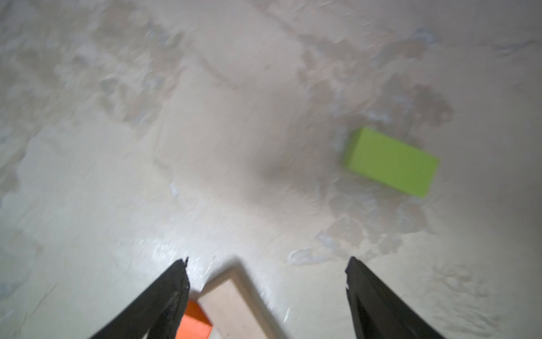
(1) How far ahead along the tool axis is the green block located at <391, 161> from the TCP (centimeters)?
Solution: 6 cm in the pointing direction.
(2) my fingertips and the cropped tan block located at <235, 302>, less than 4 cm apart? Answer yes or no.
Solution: no
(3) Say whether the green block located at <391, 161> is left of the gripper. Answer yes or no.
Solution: no
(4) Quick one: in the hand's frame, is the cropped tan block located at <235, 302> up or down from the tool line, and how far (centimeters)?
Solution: It's 7 cm down in the gripper's frame.
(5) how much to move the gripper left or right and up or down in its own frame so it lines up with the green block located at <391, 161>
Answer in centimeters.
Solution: It's 9 cm right and 3 cm up.
